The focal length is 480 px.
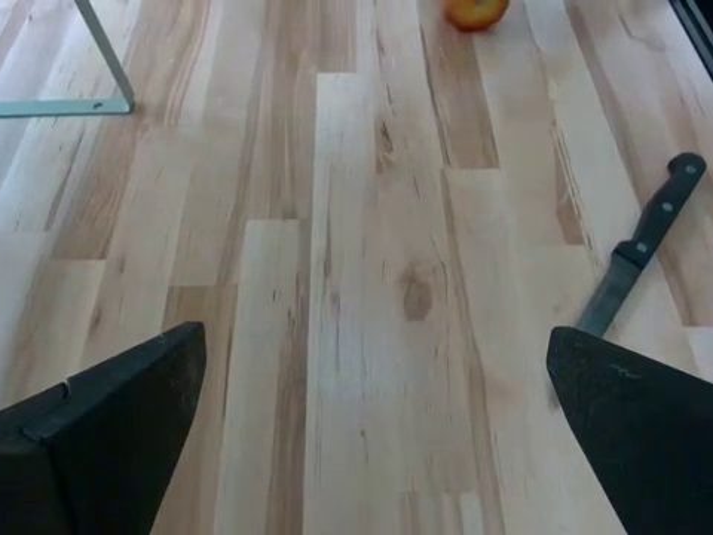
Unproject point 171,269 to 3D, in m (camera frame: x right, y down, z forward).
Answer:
(-0.118, 0.001, 0.302)

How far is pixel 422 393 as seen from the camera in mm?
267

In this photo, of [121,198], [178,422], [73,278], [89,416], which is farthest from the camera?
[121,198]

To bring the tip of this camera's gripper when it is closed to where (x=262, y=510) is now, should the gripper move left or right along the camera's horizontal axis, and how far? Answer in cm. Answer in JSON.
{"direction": "left", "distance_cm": 5.3}

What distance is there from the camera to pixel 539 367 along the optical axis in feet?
0.905

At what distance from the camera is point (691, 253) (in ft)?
1.036

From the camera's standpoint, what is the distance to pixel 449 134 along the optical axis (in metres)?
0.364

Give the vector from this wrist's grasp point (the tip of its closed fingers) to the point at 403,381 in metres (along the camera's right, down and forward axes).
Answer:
(0.020, 0.043, 0.160)

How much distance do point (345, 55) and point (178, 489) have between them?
0.347 m

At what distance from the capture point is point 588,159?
35.5cm

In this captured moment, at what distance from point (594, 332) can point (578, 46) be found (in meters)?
0.271

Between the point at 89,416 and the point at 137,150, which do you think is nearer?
the point at 89,416

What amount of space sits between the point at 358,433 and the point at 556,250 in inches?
6.77

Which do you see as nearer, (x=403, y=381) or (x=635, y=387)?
(x=635, y=387)

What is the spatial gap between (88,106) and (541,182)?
350mm

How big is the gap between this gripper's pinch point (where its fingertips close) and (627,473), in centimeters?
5.1

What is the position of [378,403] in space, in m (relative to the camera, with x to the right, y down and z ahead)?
(0.011, 0.074, 0.263)

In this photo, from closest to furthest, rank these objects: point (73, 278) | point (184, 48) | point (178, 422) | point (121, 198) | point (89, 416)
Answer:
point (89, 416) → point (178, 422) → point (73, 278) → point (121, 198) → point (184, 48)

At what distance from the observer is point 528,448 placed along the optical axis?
254 millimetres

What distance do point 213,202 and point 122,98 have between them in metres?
0.134

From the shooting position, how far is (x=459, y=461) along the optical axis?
0.250 meters

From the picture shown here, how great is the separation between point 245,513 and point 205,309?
0.116m

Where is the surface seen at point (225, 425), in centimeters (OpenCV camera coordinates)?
(-7.1, 8.5, 25.5)

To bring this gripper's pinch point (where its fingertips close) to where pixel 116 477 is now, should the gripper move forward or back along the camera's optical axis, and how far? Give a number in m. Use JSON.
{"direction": "back", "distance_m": 0.039}

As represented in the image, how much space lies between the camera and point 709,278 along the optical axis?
12.09 inches

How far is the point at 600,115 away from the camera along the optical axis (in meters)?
0.378

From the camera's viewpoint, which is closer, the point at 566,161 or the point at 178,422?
the point at 178,422
